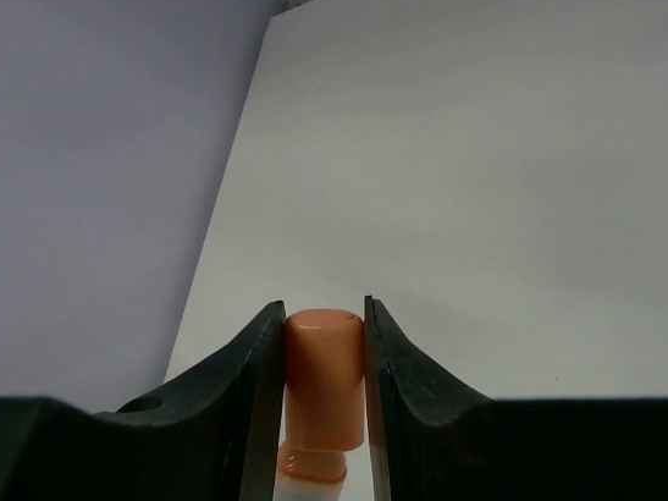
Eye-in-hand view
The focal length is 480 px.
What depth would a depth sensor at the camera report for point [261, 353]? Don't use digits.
four inches
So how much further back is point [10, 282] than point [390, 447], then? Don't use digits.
twenty inches
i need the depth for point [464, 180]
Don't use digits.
fifteen inches
